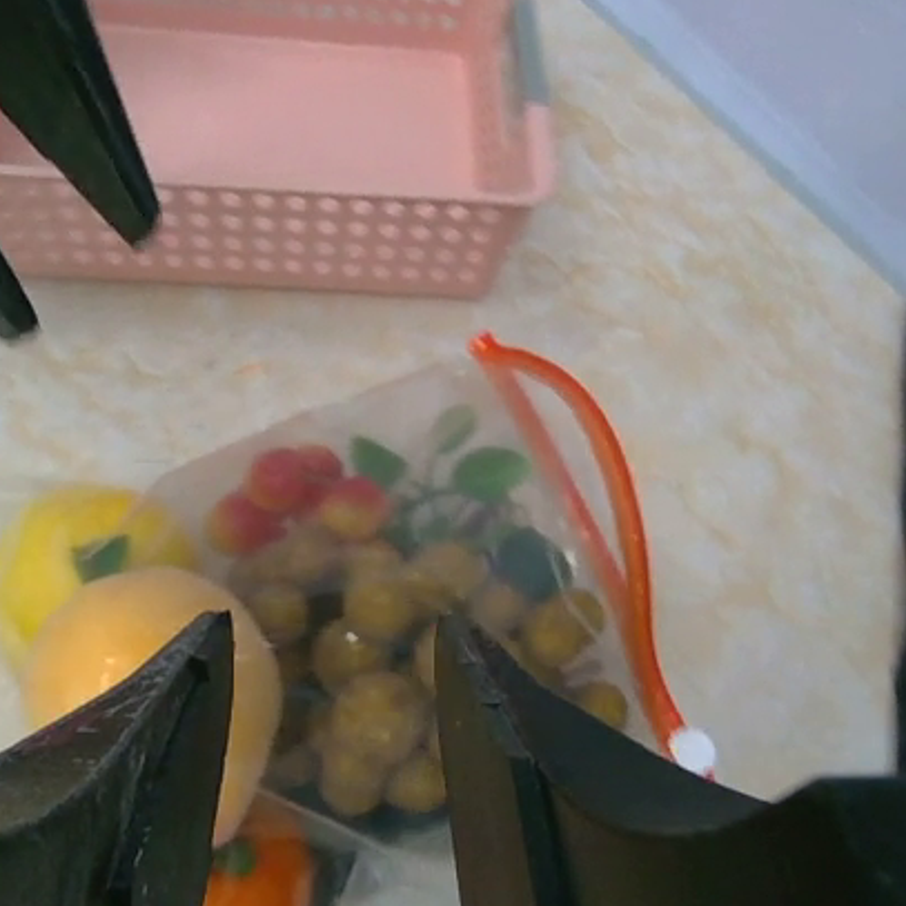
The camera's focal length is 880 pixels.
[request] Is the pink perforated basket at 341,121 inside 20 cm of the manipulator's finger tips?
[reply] Nope.
